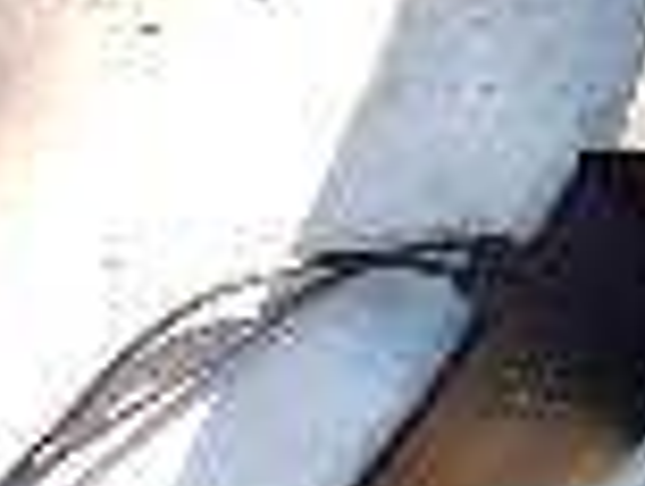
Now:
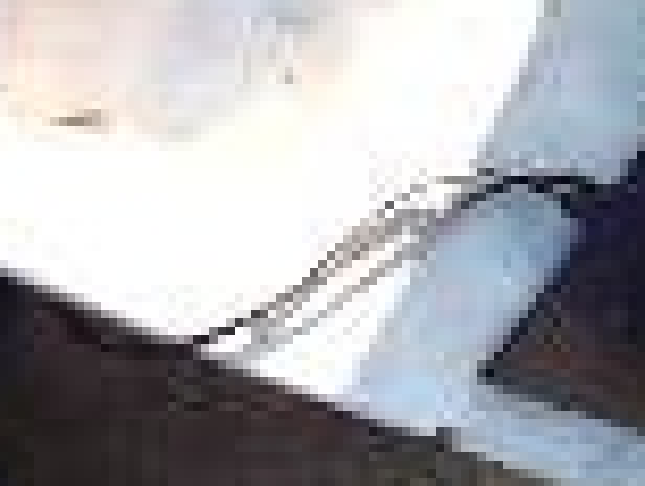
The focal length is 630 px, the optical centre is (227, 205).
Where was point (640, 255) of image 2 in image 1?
[558, 326]
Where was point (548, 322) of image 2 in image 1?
[425, 435]
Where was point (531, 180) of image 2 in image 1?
[405, 254]
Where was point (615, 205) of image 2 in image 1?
[534, 265]
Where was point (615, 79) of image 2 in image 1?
[541, 69]
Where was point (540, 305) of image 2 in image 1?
[417, 415]
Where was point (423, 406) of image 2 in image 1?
out of view
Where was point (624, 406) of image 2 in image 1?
out of view
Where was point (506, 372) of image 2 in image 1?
out of view
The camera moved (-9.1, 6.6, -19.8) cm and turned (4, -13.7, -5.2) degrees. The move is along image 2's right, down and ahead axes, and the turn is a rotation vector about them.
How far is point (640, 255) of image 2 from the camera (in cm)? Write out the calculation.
In image 1: (558, 326)
Lens distortion: too large to triangulate
Depth ≈ 46.7 cm
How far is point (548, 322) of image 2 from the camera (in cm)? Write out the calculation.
In image 1: (425, 435)
Lens distortion: too large to triangulate
Depth ≈ 48.2 cm
